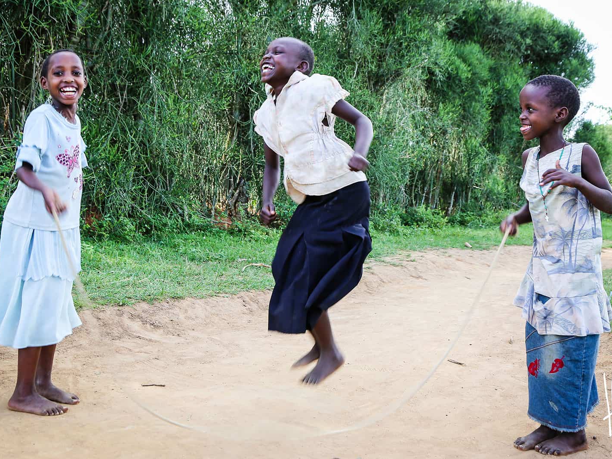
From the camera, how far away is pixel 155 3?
7479mm

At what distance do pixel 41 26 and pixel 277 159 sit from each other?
4643 mm

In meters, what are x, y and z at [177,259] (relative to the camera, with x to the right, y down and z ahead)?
(-1.51, 0.35, 6.83)

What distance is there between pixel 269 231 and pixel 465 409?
242 inches

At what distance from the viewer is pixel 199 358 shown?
4.27m

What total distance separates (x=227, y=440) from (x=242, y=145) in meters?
6.93

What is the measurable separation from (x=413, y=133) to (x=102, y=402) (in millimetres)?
9580

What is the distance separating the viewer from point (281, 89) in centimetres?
308

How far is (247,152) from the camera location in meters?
9.37

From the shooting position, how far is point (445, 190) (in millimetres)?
14332

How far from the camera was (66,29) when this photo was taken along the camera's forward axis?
6976 mm

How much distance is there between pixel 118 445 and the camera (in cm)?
279

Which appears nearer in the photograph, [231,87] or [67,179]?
[67,179]

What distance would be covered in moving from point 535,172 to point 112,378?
112 inches

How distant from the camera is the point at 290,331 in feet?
9.65

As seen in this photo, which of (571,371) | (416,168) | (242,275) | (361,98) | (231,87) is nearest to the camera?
(571,371)

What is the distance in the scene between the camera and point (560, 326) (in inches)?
111

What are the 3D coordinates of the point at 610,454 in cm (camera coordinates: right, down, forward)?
(150, 111, 285)

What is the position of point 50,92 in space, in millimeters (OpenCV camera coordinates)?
(-1410, -757, 3199)

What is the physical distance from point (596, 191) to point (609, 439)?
133 cm

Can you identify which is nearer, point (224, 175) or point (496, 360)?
point (496, 360)

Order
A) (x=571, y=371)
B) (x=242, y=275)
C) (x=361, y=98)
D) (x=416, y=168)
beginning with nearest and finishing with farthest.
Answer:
(x=571, y=371) → (x=242, y=275) → (x=361, y=98) → (x=416, y=168)

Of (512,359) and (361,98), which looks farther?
(361,98)
